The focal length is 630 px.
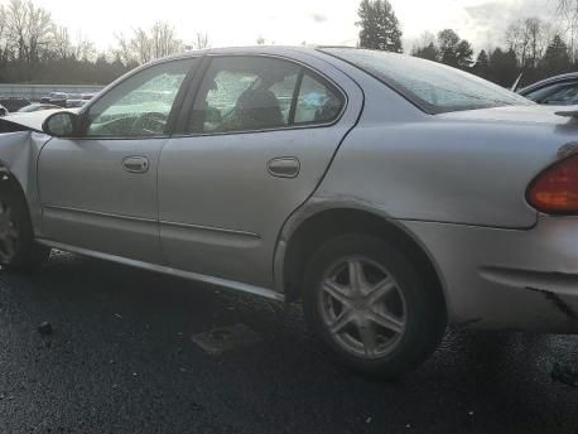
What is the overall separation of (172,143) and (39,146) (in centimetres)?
146

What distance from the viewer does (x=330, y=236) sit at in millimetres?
3029

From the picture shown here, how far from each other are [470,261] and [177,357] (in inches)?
64.4

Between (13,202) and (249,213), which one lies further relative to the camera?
(13,202)

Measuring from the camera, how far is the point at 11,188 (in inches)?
189

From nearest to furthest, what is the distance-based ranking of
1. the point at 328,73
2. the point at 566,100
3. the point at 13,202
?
1. the point at 328,73
2. the point at 13,202
3. the point at 566,100

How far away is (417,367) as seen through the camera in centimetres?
290

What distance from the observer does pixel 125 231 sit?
12.7 ft

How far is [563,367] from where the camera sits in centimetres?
300

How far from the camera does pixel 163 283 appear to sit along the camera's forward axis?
4.63 m

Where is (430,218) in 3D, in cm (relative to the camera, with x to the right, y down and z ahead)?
(58, 1, 256)

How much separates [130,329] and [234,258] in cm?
88

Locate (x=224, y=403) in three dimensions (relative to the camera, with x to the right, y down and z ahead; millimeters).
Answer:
(-290, 831, 2806)

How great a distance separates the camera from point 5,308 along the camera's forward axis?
4.13 metres

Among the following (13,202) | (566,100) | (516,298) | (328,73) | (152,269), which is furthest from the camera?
(566,100)

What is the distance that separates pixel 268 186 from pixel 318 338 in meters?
0.80

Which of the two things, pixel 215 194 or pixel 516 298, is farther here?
pixel 215 194

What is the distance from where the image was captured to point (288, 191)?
3.01 metres

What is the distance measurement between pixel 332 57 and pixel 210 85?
2.50 feet

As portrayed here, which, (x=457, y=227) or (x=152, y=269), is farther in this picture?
(x=152, y=269)

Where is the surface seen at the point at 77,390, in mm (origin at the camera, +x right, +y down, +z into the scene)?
(-988, 812, 2959)

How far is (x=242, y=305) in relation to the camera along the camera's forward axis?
13.5 ft

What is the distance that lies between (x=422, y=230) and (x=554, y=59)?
6683 centimetres
